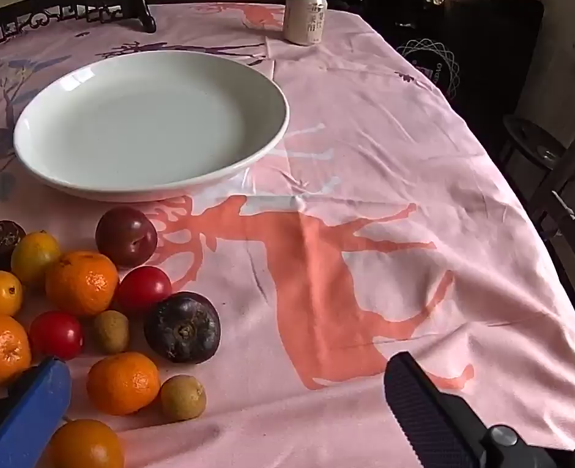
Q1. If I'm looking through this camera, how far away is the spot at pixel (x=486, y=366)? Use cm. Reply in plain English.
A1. The camera sees the spot at pixel (x=486, y=366) at a depth of 21.6 cm.

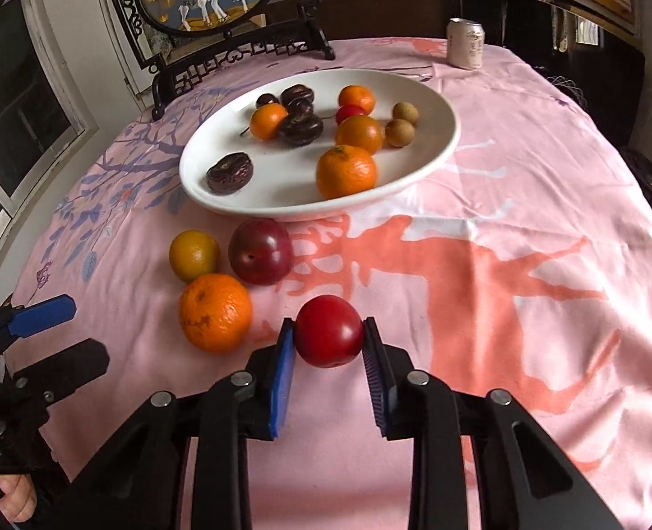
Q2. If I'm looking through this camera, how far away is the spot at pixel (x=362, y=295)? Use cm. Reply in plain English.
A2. The camera sees the spot at pixel (x=362, y=295) at a depth of 15.6 cm.

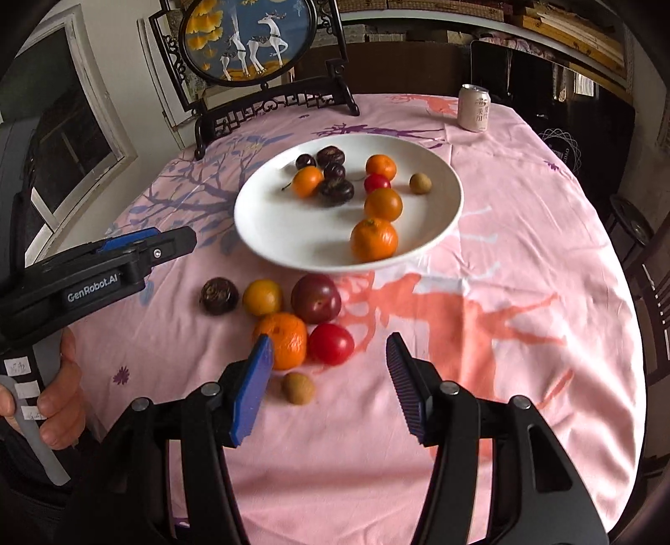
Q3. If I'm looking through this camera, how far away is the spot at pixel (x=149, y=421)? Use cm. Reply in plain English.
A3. The camera sees the spot at pixel (x=149, y=421) at a depth of 5.6 cm.

